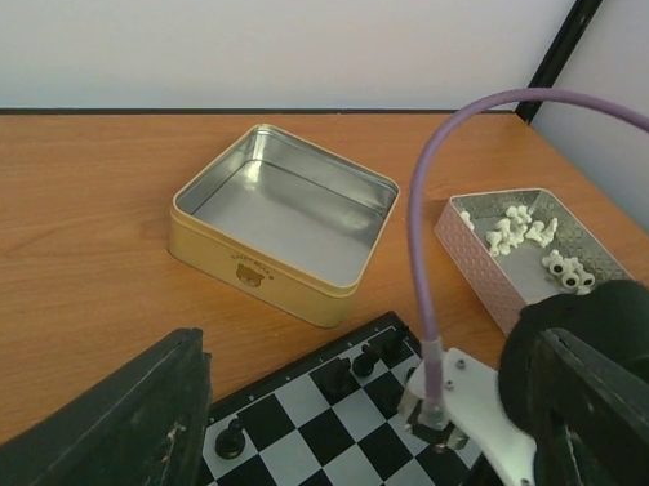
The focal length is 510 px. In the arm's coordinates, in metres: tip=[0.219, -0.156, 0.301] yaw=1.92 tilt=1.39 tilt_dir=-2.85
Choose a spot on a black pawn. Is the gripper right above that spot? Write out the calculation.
Black pawn: pixel (231, 441)
Going straight down, the gripper lands: below the image
Error right in the image ≈ -0.013 m
Error up in the image ≈ 0.108 m
Image right, in the arm's axes = (cos(yaw), sin(yaw)) = (cos(1.92), sin(1.92)) = (-0.342, 0.940)
Image up, in the arm's axes = (-sin(yaw), cos(yaw)) = (-0.940, -0.342)
Move = error right * image right + error up * image up = -0.013 * (-0.342, 0.940) + 0.108 * (-0.940, -0.342) = (-0.097, -0.049) m
Target = tip + move = (0.219, -0.156) + (-0.097, -0.049) = (0.122, -0.205) m
Length of the move = sqrt((-0.097)^2 + (-0.049)^2) = 0.109 m
Lined up (within 0.02 m)? 0.109 >= 0.02, so no
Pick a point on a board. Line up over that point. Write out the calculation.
Board: pixel (309, 437)
Going straight down, the gripper lands: below the image
Error right in the image ≈ 0.040 m
Error up in the image ≈ 0.126 m
Image right, in the arm's axes = (cos(yaw), sin(yaw)) = (cos(1.92), sin(1.92)) = (-0.342, 0.940)
Image up, in the arm's axes = (-sin(yaw), cos(yaw)) = (-0.940, -0.342)
Move = error right * image right + error up * image up = 0.040 * (-0.342, 0.940) + 0.126 * (-0.940, -0.342) = (-0.132, -0.005) m
Target = tip + move = (0.219, -0.156) + (-0.132, -0.005) = (0.087, -0.161) m
Length of the move = sqrt((-0.132)^2 + (-0.005)^2) = 0.132 m
Lined up before moving (within 0.02 m)? 0.132 >= 0.02, so no
